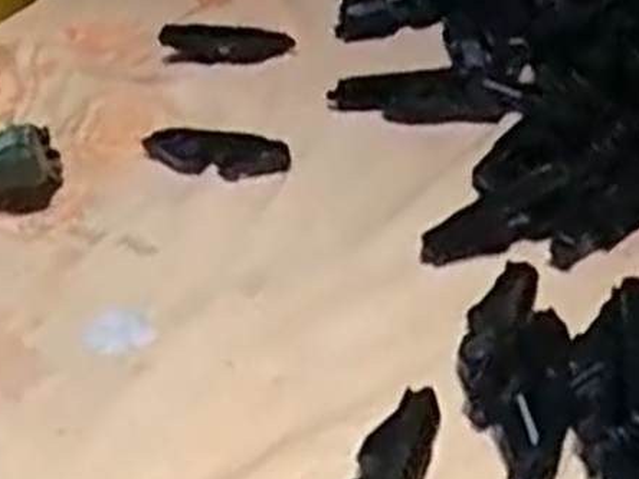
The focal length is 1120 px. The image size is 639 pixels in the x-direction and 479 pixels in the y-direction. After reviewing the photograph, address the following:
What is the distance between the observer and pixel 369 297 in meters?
0.473

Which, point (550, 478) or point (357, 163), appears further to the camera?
point (357, 163)

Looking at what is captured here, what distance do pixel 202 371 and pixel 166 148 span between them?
167mm

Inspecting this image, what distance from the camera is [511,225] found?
0.476 meters

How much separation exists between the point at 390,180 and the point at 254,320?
0.118m

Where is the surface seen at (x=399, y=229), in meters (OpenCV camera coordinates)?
(0.036, -0.005, 0.507)

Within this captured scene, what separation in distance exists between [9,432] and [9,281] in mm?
105

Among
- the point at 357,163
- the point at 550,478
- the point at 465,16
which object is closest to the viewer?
the point at 550,478

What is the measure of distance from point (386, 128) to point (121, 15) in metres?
0.283

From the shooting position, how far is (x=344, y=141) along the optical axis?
0.594 meters

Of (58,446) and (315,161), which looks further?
(315,161)

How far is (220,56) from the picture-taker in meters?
0.699

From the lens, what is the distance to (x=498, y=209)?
0.482 metres

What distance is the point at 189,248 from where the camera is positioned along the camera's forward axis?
52.4 centimetres

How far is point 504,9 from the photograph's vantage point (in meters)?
0.657

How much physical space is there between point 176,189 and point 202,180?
0.046ft

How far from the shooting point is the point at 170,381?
44.0 centimetres

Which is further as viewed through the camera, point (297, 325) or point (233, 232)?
point (233, 232)

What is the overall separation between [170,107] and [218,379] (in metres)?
0.243

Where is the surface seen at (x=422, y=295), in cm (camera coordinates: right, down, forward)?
(4.2, 2.3, 46.8)

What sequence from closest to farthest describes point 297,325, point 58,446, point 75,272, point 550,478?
point 550,478 < point 58,446 < point 297,325 < point 75,272

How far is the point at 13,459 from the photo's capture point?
416 millimetres

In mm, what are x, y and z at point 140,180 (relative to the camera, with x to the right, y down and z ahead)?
(-94, -31, 588)
